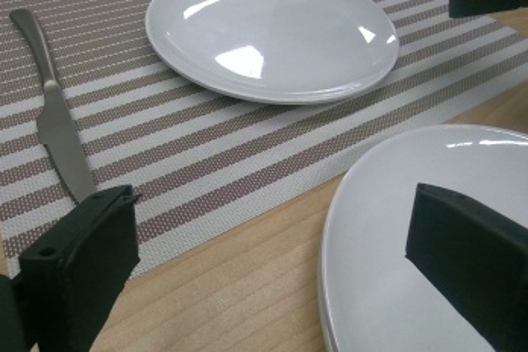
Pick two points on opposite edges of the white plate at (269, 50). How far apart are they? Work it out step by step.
True size ≈ 17.9 cm
Opposite edges: (157, 51), (396, 51)
Size in pixels = 396 - 157 = 239 px
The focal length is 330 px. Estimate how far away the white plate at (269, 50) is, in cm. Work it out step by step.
Distance from the camera = focal length × true size / size in pixels = 330 × 17.9 / 239 = 24.7 cm
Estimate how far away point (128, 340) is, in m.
0.139
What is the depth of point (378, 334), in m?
0.135
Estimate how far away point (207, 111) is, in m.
0.222
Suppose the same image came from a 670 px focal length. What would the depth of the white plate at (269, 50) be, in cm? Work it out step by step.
Distance from the camera = focal length × true size / size in pixels = 670 × 17.9 / 239 = 50.2 cm
